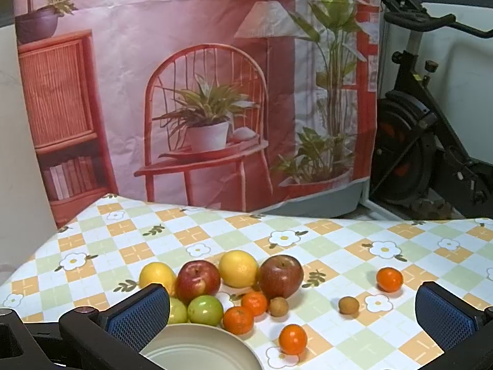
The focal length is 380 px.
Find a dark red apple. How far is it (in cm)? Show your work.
Pixel: (280, 273)
Edges: (258, 277), (303, 274)
Size in the image = sqrt((303 - 258)**2 + (277 - 274)**2) = 45 px
Physical size ~ 6.3 cm
Distance = focal length * physical size / size in the image = 380 * 6.3 / 45 = 53.2 cm
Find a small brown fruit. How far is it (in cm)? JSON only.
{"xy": [280, 308], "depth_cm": 49.2}
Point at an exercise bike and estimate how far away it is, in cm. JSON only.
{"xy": [421, 156], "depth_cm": 149.1}
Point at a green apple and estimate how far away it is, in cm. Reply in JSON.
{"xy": [203, 310], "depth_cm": 46.0}
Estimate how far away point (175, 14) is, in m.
0.95
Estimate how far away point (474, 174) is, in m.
1.17
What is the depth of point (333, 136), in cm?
144.2
